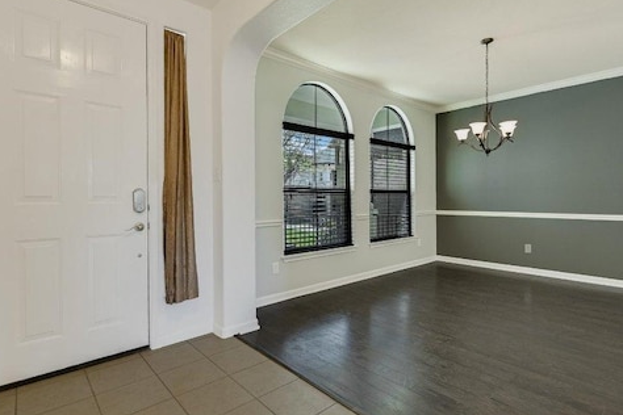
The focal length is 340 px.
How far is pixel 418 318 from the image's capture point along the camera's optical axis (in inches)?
129

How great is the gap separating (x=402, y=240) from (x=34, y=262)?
4.46 metres

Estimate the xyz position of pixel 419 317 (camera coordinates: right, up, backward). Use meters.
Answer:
(1.05, -1.06, -3.30)

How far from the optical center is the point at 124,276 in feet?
8.28

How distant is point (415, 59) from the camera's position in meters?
3.82

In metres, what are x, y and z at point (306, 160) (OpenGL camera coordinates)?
(-0.05, 0.57, -4.15)

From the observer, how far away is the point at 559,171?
4637 mm

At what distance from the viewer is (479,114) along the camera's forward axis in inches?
212

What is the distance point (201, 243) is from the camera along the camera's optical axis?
2.89 m

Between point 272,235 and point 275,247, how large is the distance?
0.14 m

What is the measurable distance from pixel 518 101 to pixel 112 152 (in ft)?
17.3

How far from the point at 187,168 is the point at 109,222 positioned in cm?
66

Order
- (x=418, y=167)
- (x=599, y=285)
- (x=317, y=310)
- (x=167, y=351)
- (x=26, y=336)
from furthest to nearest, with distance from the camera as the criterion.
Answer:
(x=418, y=167) → (x=599, y=285) → (x=317, y=310) → (x=167, y=351) → (x=26, y=336)

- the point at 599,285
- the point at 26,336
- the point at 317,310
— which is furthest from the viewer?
the point at 599,285

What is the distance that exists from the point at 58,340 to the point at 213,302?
1058mm

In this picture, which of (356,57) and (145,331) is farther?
(356,57)

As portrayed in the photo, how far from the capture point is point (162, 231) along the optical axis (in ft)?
8.74

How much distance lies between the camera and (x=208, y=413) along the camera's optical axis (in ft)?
6.21

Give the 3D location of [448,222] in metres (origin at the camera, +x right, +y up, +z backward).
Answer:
(2.37, -0.25, -5.83)

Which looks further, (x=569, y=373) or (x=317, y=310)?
(x=317, y=310)

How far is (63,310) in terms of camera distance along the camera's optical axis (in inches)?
90.1

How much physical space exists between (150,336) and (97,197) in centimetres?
111

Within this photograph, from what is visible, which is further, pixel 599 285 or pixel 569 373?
pixel 599 285
